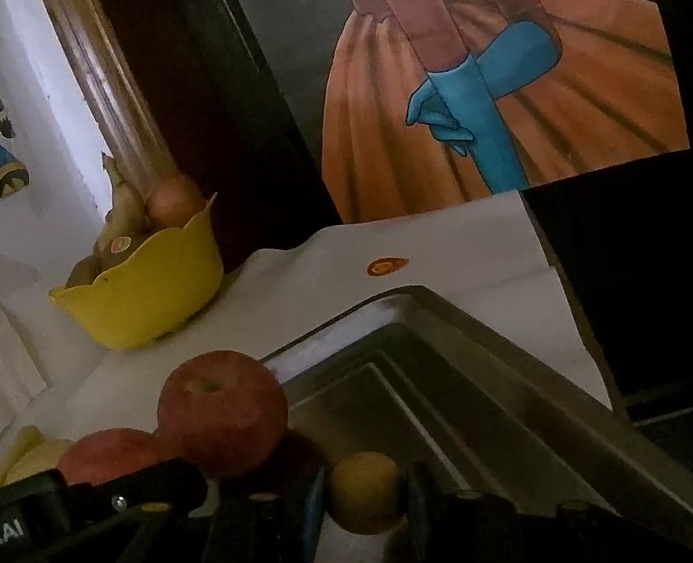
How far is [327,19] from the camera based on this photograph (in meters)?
0.678

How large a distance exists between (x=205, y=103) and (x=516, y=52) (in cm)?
46.7

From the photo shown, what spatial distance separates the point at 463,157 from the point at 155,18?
51.9 cm

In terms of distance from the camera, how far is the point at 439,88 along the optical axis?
0.696m

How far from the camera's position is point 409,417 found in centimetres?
22.2

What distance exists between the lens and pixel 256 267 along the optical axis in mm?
575

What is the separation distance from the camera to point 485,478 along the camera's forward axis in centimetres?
16.8

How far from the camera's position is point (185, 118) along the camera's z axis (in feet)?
2.107

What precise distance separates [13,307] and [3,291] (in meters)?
0.021

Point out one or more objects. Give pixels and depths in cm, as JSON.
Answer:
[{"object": "small yellow-brown fruit", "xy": [364, 492], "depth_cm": 11.8}]

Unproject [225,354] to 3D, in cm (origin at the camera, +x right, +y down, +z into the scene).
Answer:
(-6.3, 3.7, 25.0)

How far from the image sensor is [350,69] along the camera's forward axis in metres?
0.706

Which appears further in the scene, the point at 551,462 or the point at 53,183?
the point at 53,183

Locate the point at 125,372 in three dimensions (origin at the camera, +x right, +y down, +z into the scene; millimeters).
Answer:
(-228, 87, 464)

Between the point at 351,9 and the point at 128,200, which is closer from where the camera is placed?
the point at 128,200

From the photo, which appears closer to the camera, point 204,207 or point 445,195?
point 204,207

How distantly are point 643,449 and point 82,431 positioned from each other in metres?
0.422

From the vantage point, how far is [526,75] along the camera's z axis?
660mm
